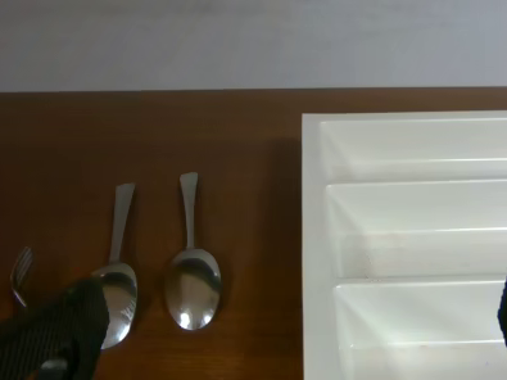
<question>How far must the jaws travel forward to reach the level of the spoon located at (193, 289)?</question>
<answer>Approx. 0.150 m.</answer>
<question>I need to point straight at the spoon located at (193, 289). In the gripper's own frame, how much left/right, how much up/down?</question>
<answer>0.081 m to the left; 0.146 m down.</answer>
